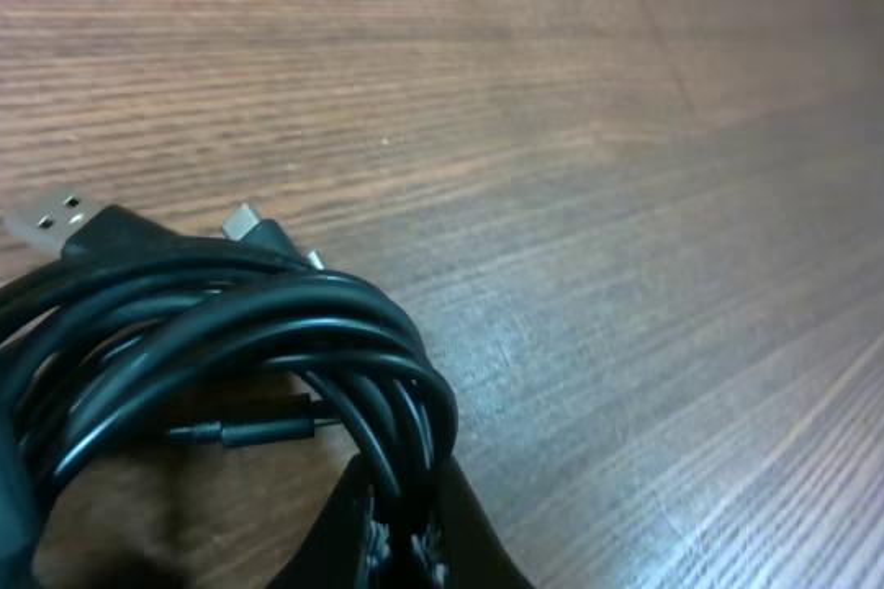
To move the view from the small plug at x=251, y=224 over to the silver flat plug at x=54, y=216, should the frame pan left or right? Left.
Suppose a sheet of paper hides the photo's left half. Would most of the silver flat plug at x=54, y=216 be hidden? Yes.
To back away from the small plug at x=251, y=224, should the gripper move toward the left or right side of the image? Right.
